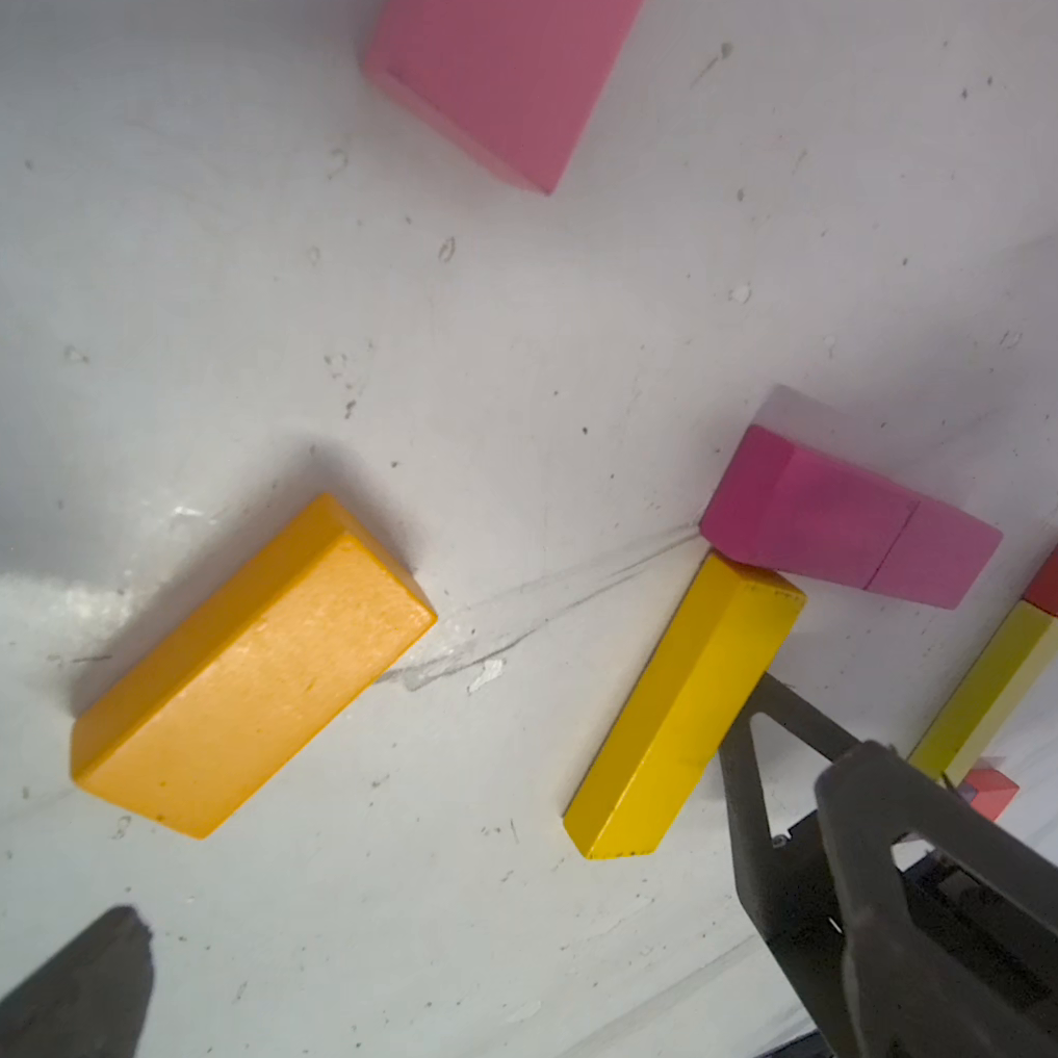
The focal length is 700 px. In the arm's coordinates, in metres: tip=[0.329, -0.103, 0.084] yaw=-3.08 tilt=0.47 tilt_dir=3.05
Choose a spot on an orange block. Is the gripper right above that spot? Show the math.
Orange block: at (254, 665)
Where the gripper would land: (382, 694)
Gap right in the picture: about -0.021 m
Gap up in the picture: about 0.014 m
Picture right, in the arm's axes = (cos(yaw), sin(yaw)) = (cos(-3.08), sin(-3.08)) = (-0.998, -0.062)
Picture up, in the arm's axes = (-sin(yaw), cos(yaw)) = (0.062, -0.998)
Move = gap right * picture right + gap up * picture up = -0.021 * (-0.998, -0.062) + 0.014 * (0.062, -0.998) = (0.022, -0.013) m
New position = tip + move = (0.329, -0.103) + (0.022, -0.013) = (0.351, -0.116) m
Distance to move = sqrt(0.022^2 + (-0.013)^2) = 0.026 m
Lined up (within 0.02 m)? 0.026 >= 0.02, so no
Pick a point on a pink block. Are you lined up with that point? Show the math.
Pink block: at (514, 43)
Where the gripper would land: (382, 694)
Gap right in the picture: about 0.026 m
Gap up in the picture: about 0.099 m
Picture right, in the arm's axes = (cos(yaw), sin(yaw)) = (cos(-3.08), sin(-3.08)) = (-0.998, -0.062)
Picture up, in the arm's axes = (-sin(yaw), cos(yaw)) = (0.062, -0.998)
Move = gap right * picture right + gap up * picture up = 0.026 * (-0.998, -0.062) + 0.099 * (0.062, -0.998) = (-0.020, -0.100) m
New position = tip + move = (0.329, -0.103) + (-0.020, -0.100) = (0.309, -0.203) m
Distance to move = sqrt((-0.020)^2 + (-0.100)^2) = 0.102 m
Lined up (within 0.02 m)? 0.102 >= 0.02, so no
